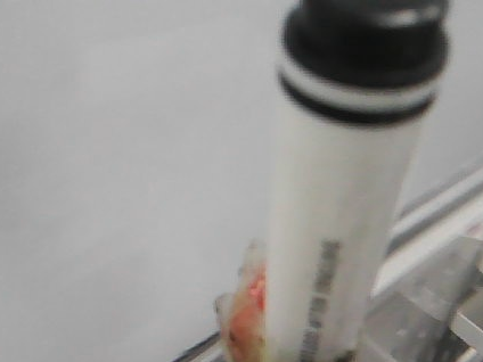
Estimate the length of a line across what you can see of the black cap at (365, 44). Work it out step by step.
Physical span ≈ 1.5 cm
Endpoints: (284, 44), (445, 44)
Span in pixels = 445 − 284 = 161 px
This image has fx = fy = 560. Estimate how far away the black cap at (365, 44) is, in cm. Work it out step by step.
Depth = focal length × physical span / span in pixels = 560 × 1.5 / 161 = 5.2 cm
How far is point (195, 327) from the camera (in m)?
0.208
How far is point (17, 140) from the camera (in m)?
0.118
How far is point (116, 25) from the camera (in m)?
0.116
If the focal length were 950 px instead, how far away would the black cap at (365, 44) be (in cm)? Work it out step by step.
Depth = focal length × physical span / span in pixels = 950 × 1.5 / 161 = 8.9 cm
